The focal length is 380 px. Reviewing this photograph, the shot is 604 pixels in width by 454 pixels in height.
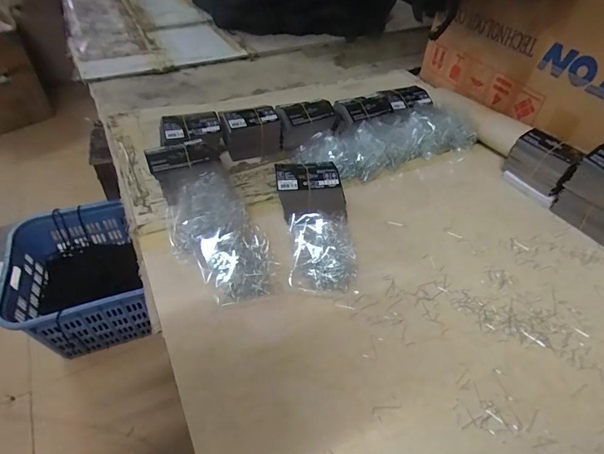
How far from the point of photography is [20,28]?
1837 millimetres

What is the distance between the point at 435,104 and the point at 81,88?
6.636 feet

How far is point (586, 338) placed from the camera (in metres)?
0.483

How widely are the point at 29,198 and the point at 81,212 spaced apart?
680mm

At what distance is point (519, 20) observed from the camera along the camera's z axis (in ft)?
2.384

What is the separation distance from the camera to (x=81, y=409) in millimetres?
1041

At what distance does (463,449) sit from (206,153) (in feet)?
1.728

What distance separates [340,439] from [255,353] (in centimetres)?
12.9

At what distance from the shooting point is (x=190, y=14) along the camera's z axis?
1.187 meters

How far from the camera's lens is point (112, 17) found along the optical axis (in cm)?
115.0

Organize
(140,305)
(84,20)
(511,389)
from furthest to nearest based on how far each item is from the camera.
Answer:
(84,20)
(140,305)
(511,389)

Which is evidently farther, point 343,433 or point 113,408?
point 113,408

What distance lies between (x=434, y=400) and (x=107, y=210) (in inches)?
45.04

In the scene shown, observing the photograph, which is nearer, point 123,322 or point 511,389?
point 511,389

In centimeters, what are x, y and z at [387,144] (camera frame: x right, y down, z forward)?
(15.8, -15.2, 69.7)

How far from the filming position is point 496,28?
784 millimetres

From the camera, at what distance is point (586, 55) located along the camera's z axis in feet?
2.157

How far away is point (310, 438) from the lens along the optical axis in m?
0.386

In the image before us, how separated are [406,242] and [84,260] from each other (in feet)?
3.797

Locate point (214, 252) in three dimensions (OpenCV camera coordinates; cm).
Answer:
(-12.2, 3.6, 52.6)

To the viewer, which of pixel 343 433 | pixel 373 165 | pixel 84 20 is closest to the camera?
pixel 343 433

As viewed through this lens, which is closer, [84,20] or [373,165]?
[373,165]

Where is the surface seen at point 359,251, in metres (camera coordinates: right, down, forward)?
(0.086, 0.037, 0.565)
